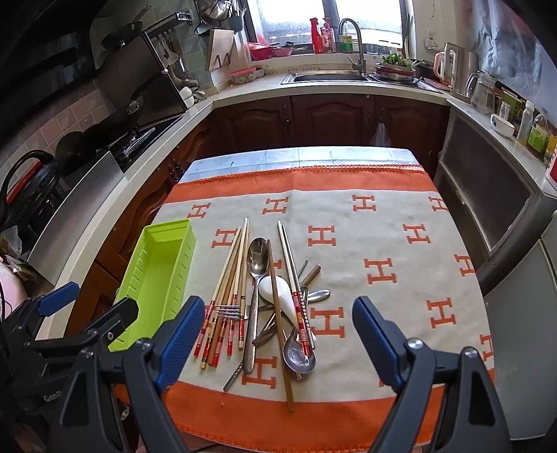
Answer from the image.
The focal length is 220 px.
From the camera's point of view, which is nearer: the point at (242, 58) or the point at (105, 288)? -> point at (105, 288)
Depth-wise, the point at (123, 232) or the point at (335, 241): which comes first? -> point at (335, 241)
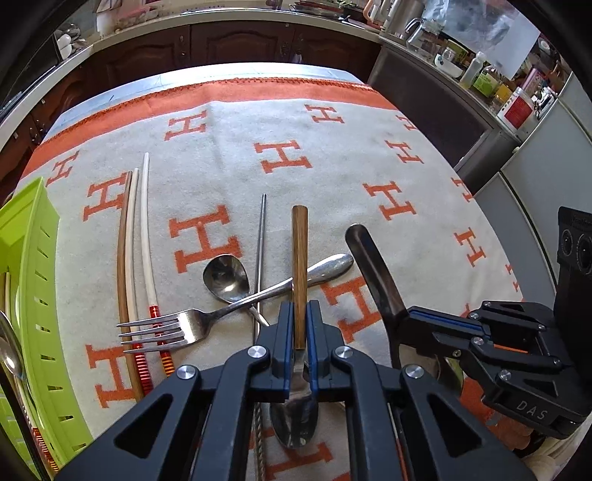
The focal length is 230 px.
From the camera's point of view, which is nearer: the point at (461, 251) or the point at (406, 112)? -> point at (461, 251)
Depth-wise, the point at (182, 288) or the point at (318, 208): which comes first? -> point at (182, 288)
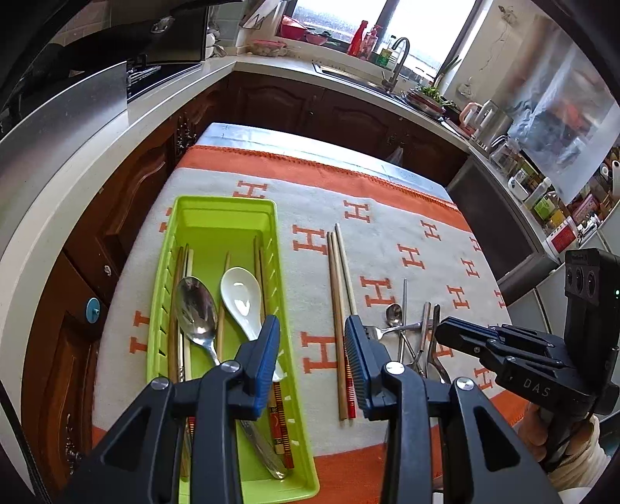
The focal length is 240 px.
From the camera's point of view, which is nearer: the point at (220, 161) or the point at (124, 165)? -> point at (124, 165)
Depth-wise, the point at (484, 194) or the point at (423, 417): which comes first? -> point at (423, 417)
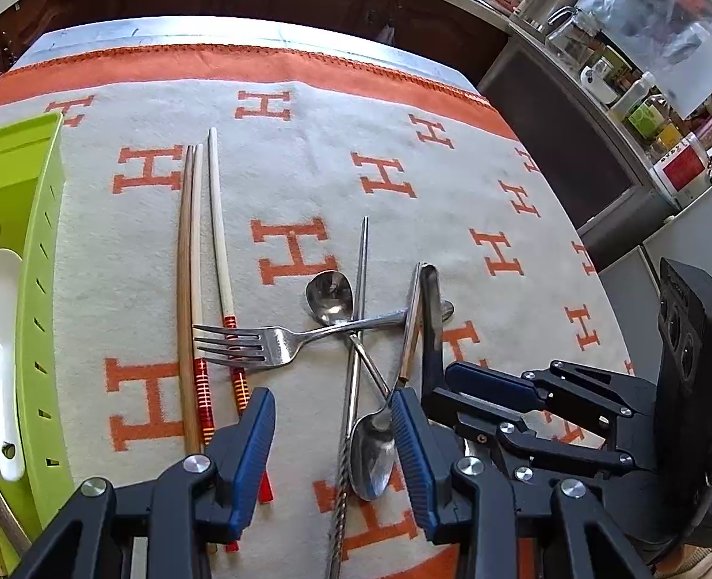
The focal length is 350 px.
From the camera's point of view, which is nearer: the point at (428, 42) or the point at (96, 306)? -> point at (96, 306)
Depth-wise, the point at (408, 110) or the point at (590, 163): which comes first? -> point at (408, 110)
